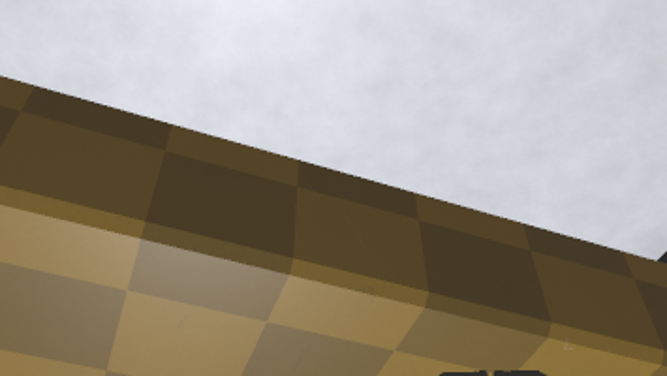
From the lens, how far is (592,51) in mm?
862

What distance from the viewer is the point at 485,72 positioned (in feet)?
2.886

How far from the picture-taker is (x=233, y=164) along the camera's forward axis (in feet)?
0.420

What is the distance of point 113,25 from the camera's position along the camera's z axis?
0.835 m

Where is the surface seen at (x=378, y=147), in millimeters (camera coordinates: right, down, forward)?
(60, -54, 954)

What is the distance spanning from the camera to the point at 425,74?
2.890 ft

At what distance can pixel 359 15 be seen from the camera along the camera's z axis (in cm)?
82.9

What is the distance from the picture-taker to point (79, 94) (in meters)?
0.897

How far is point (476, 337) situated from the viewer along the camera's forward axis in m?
0.127

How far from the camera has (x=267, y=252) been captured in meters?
0.115
